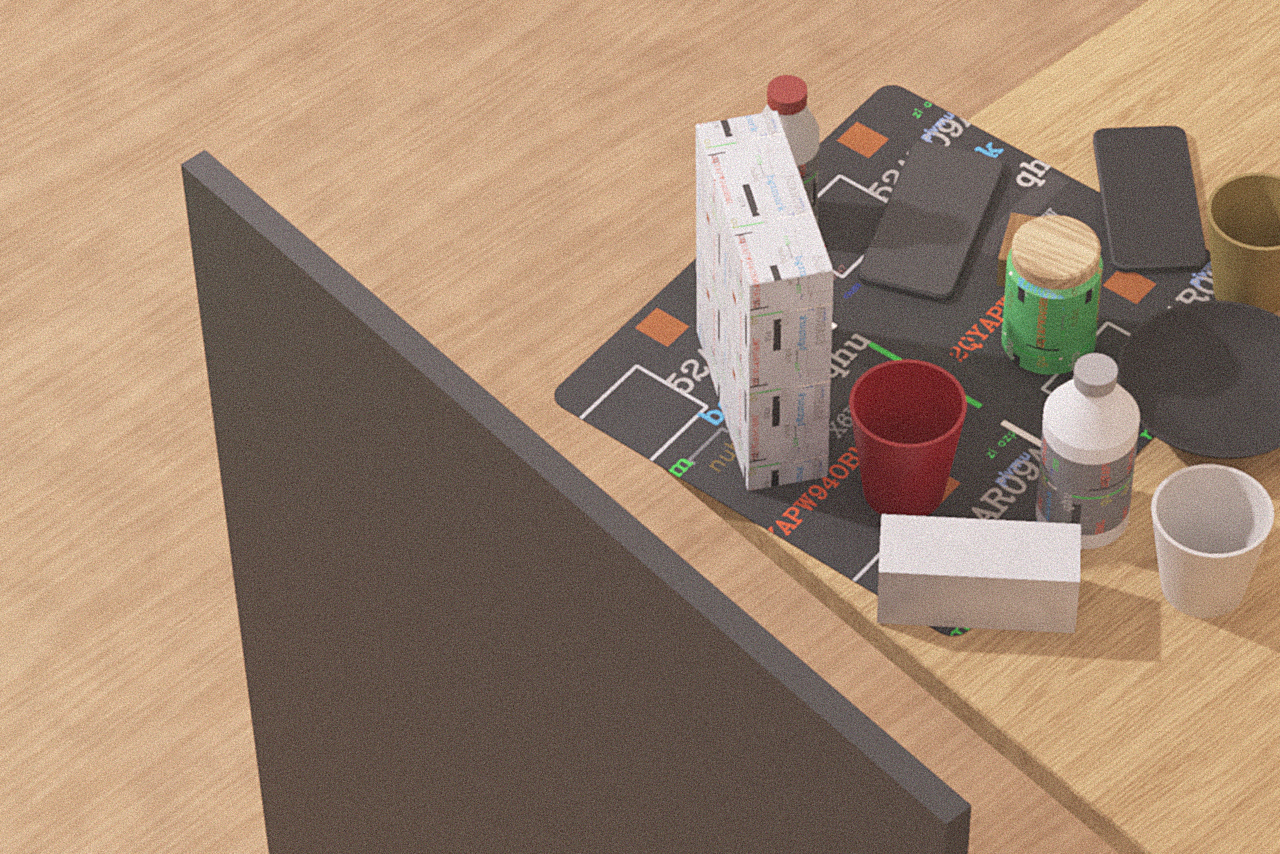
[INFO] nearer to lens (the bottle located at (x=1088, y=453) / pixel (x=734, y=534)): the bottle located at (x=1088, y=453)
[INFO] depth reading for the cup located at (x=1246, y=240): 3.39 metres
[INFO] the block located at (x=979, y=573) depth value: 3.14 metres
